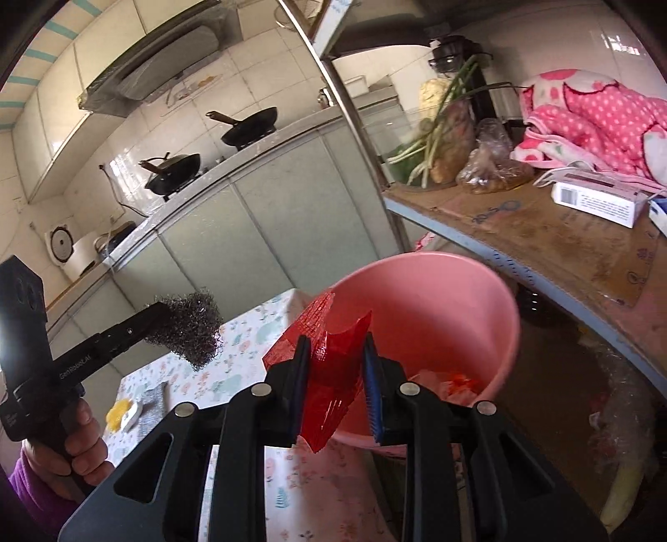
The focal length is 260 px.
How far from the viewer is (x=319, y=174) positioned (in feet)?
3.141

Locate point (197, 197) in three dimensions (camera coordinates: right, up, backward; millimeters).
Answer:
(-543, 306, -882)

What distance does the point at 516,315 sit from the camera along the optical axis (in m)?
0.163

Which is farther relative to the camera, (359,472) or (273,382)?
(359,472)

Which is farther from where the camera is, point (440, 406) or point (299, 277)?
point (299, 277)

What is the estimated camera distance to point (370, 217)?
1.081m

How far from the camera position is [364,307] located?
323 millimetres

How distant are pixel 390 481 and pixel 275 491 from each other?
21.4 cm

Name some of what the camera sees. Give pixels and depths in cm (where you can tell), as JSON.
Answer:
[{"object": "shelf", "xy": [542, 234], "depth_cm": 20.5}, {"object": "red mesh wrapper", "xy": [329, 375]}, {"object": "pink bucket", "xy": [480, 300], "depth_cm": 24.5}]

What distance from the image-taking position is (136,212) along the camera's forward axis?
1.273 m

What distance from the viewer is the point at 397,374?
9.0 centimetres

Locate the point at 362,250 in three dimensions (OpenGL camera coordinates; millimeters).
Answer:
(125, 109, -1142)

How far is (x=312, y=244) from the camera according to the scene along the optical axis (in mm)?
1075

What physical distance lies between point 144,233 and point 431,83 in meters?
1.122

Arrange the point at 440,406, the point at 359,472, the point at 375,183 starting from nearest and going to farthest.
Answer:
the point at 440,406 → the point at 359,472 → the point at 375,183

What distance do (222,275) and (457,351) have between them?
980mm

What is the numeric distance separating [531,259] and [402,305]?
6.92 inches

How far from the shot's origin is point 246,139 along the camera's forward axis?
1.031 m
